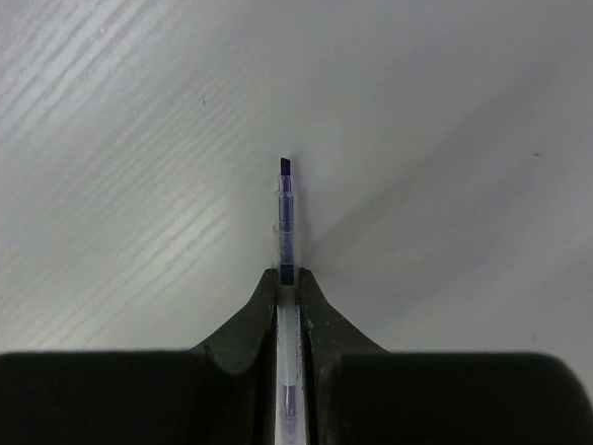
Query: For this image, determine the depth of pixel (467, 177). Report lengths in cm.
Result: 14.3 cm
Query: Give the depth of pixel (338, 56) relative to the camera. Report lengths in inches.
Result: 4.9 in
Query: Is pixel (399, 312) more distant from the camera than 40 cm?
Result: No
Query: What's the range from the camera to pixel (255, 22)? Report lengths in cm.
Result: 12.1 cm
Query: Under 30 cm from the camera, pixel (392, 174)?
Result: Yes
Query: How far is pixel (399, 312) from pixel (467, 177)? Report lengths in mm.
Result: 61 mm
